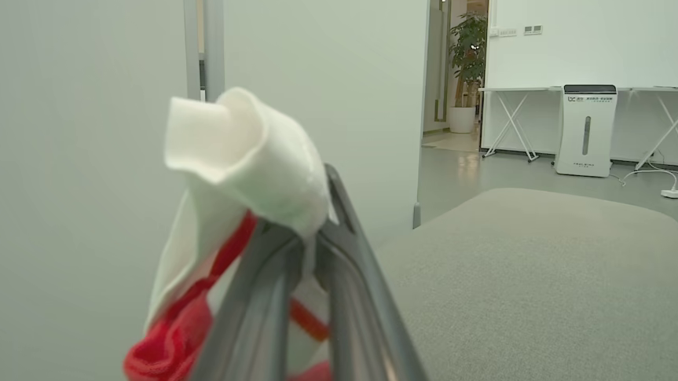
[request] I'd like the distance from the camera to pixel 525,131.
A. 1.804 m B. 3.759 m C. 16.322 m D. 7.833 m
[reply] B
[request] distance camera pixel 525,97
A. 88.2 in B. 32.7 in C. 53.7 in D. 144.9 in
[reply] D
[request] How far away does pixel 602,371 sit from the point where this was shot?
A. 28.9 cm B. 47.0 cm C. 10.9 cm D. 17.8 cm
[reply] B
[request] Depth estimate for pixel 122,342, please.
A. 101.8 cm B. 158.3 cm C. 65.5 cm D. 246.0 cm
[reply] C
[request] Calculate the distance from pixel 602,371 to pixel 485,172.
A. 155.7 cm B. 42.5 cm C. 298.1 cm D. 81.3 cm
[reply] C
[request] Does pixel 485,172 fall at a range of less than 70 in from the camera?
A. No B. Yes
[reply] A
